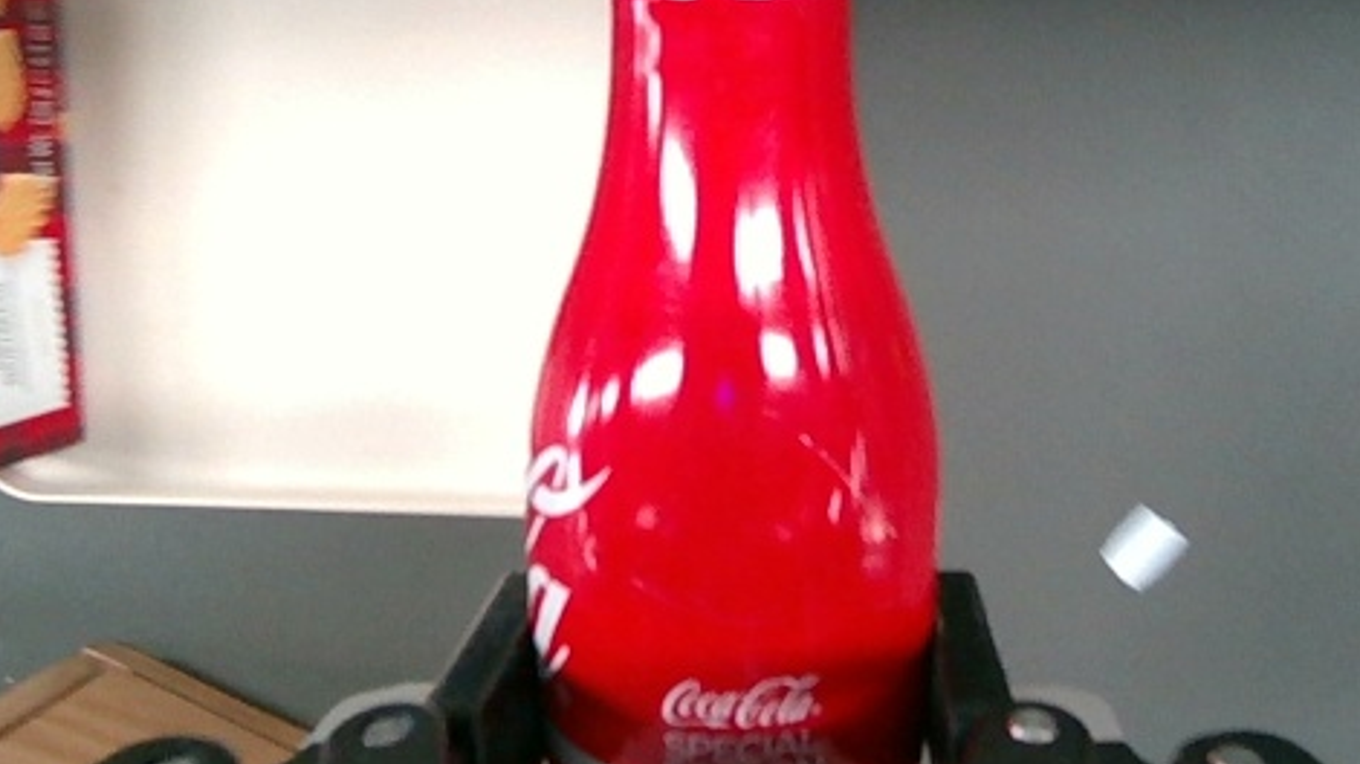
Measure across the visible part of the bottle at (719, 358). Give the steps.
Physical span ≈ 3.9 cm
Endpoints: (545, 358), (921, 358)
Apparent span = 921 − 545 = 376 px
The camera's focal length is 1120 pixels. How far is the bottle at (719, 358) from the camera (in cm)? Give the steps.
Depth = focal length × physical span ÷ apparent span = 1120 × 3.9 ÷ 376 = 11.6 cm
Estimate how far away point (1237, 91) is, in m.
0.45
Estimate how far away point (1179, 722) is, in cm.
45.8
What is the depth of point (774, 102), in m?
0.11
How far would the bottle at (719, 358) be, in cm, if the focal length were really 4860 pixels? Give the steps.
Depth = focal length × physical span ÷ apparent span = 4860 × 3.9 ÷ 376 = 50.4 cm
